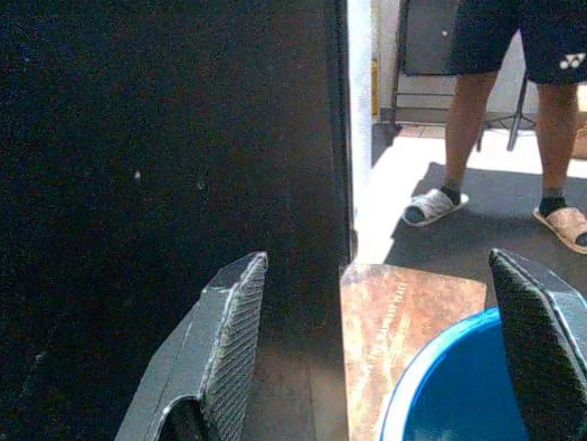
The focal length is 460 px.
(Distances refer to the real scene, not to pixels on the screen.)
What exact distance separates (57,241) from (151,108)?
60mm

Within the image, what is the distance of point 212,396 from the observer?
0.07 m

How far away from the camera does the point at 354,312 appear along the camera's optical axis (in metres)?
1.11

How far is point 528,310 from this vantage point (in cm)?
8.5

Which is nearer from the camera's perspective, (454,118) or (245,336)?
(245,336)

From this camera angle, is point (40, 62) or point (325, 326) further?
point (325, 326)

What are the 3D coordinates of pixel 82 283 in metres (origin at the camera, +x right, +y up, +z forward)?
(-0.069, -0.021, 0.152)

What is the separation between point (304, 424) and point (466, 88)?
114.1 cm

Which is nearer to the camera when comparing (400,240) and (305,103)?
(305,103)

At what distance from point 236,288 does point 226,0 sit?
0.542ft

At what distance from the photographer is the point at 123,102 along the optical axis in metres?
0.16

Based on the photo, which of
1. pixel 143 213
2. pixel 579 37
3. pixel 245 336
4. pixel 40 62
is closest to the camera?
pixel 245 336

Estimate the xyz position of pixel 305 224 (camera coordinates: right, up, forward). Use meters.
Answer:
(0.009, -0.003, 0.345)

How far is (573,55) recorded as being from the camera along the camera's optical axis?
3.606 ft

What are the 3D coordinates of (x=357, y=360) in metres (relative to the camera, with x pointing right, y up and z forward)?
(0.137, -0.303, 0.977)

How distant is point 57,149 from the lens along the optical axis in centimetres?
13.7

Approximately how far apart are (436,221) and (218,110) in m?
1.33

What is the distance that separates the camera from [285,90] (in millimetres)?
284

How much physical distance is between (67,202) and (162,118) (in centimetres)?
5.2

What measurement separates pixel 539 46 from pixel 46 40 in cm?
129.4

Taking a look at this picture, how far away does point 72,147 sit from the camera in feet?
0.47

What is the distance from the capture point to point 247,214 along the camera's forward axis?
25.6 centimetres

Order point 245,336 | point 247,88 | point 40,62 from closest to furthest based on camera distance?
point 245,336
point 40,62
point 247,88
